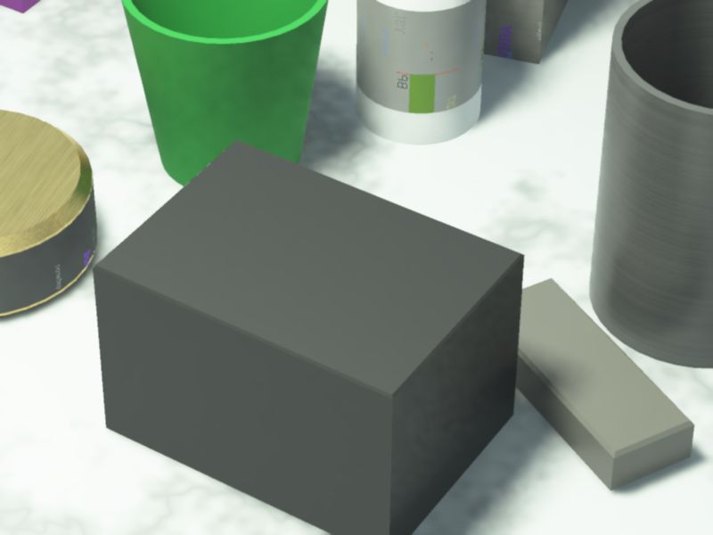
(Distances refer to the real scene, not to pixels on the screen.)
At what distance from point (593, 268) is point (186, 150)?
15.6 centimetres

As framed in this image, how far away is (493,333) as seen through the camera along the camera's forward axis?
75.1 cm

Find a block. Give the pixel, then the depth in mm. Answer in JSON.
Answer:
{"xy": [594, 391], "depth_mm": 780}

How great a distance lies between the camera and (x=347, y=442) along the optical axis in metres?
0.722

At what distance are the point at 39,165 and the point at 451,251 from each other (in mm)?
171

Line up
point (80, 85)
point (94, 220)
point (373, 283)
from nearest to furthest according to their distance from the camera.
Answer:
point (373, 283)
point (94, 220)
point (80, 85)

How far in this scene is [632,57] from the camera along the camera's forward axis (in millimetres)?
803

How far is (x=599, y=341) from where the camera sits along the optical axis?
79.8 centimetres

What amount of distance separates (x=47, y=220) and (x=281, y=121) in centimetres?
9.9

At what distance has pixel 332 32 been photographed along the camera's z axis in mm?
968

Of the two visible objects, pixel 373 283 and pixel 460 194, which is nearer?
pixel 373 283

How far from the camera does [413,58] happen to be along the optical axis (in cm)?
88.4

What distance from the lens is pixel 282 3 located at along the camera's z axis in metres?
0.890

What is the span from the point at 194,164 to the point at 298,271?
14.5cm

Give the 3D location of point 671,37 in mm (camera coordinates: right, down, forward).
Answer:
(107, -78, 812)

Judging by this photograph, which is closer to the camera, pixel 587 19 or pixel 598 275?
pixel 598 275

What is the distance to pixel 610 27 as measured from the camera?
0.972 metres

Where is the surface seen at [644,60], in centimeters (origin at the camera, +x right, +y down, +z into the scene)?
(9.8, -7.1, 81.1)
